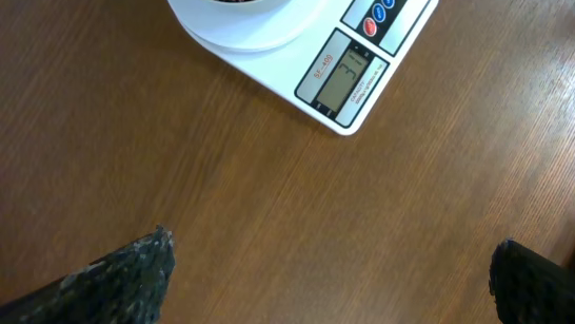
<question>does the tool need to go right to center on the scale seen at [321, 49]
Return a boolean.</question>
<answer>false</answer>
<question>from the fingertips, is the display seen at [352, 65] under 100 millimeters away
Return a boolean.</question>
<answer>false</answer>
<question>From the camera, how far is the scale seen at [321, 49] (mm)? Roughly is fine. Number only.</question>
<answer>289</answer>
